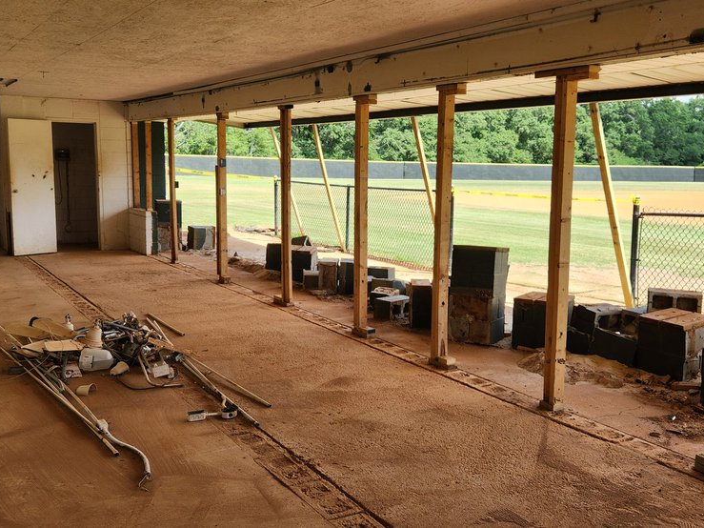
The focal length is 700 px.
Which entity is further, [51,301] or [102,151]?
[102,151]

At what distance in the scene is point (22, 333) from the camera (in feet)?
21.5

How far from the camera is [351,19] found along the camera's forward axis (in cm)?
509

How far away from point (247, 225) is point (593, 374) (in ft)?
46.1

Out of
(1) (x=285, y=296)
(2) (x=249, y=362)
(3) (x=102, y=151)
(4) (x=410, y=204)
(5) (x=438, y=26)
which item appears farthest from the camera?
(4) (x=410, y=204)

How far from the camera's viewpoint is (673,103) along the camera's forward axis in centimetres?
1657

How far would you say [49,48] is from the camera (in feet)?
22.8

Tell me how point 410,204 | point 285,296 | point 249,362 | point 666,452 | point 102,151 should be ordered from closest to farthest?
point 666,452 < point 249,362 < point 285,296 < point 102,151 < point 410,204

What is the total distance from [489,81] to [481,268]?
5.96 ft

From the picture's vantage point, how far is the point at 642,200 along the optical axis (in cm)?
2093

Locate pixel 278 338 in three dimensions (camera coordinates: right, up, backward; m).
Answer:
(-0.75, -0.77, -7.31)

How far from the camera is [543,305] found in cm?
674

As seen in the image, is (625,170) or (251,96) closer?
(251,96)

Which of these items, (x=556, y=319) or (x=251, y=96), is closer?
(x=556, y=319)

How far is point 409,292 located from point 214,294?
120 inches

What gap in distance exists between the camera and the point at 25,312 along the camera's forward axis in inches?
334

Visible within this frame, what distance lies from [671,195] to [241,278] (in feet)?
54.4

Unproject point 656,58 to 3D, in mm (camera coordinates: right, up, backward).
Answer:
(2037, 1371, -4604)

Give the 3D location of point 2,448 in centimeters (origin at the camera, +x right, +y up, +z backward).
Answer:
(-220, -116, -452)

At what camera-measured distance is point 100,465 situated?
426 cm

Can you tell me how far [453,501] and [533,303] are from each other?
11.1 ft

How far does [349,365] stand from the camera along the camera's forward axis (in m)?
6.36

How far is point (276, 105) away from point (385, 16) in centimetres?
386
